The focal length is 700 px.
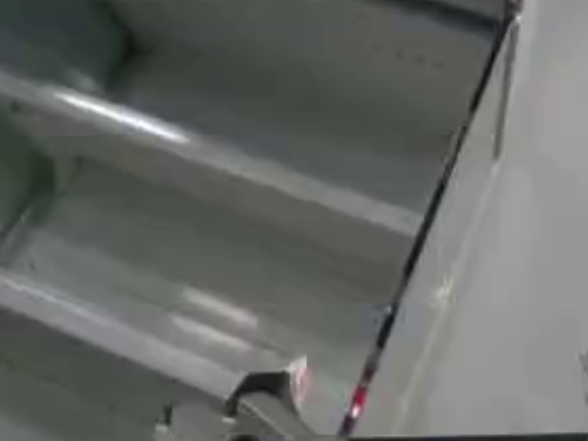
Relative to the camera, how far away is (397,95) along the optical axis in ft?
4.848

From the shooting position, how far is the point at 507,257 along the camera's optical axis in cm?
157.0

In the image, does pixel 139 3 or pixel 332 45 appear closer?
pixel 332 45

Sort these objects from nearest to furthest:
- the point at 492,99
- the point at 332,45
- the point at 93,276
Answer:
the point at 492,99
the point at 332,45
the point at 93,276

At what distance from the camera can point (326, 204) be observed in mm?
1208

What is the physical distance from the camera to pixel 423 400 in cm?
148.2

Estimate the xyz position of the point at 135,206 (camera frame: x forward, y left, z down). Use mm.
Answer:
(1659, 343, -30)

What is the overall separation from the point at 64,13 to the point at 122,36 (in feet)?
0.644

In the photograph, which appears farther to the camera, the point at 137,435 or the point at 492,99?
the point at 137,435

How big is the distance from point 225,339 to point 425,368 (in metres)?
0.430

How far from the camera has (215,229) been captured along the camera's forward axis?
5.247 ft

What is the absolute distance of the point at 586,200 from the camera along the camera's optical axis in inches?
62.28

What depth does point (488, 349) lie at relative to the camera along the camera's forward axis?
1.504 metres

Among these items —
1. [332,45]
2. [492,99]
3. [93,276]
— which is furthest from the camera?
[93,276]

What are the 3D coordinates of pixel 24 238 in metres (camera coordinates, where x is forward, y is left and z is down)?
(1.669, 0.578, 0.040)

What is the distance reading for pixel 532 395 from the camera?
1.455 meters

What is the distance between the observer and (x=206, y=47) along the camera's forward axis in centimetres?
170.4

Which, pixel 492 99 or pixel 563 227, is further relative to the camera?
pixel 563 227

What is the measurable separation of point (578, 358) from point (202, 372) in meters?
0.851

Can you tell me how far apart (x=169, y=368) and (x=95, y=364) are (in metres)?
0.465

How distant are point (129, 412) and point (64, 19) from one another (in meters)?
0.829

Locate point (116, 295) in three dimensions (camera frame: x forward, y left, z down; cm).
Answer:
(159.1, 36.9, 16.0)

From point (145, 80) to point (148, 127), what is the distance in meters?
0.524
